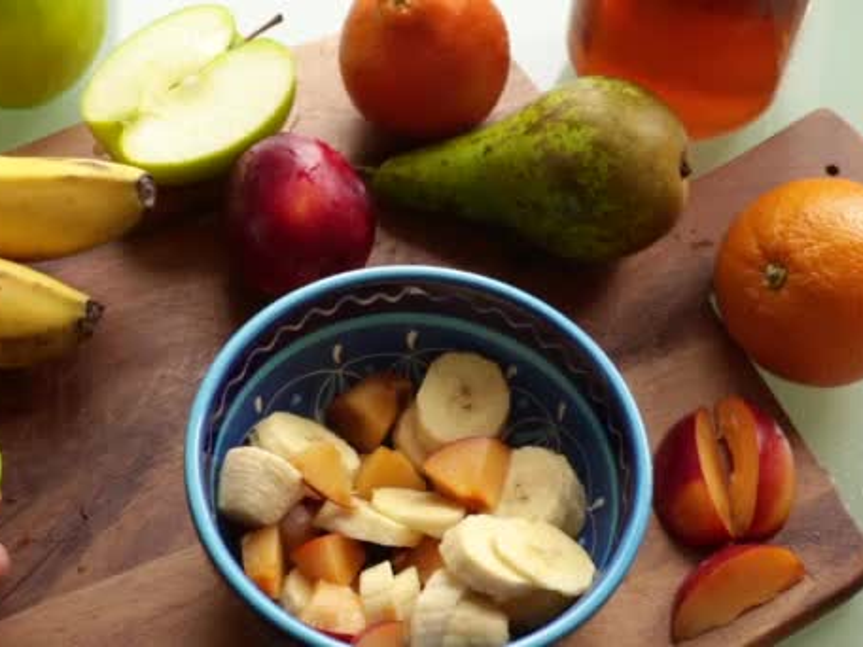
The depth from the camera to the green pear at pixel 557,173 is 686 millimetres.
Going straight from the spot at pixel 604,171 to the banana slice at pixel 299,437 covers 147 millimetres.
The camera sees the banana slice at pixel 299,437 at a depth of 641 millimetres.
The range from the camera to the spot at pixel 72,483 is 670 millimetres.
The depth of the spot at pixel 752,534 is 656 millimetres.
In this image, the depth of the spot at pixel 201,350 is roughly 701 millimetres.
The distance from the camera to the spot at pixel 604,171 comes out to 678 millimetres.
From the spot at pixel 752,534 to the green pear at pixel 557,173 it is 144 millimetres.
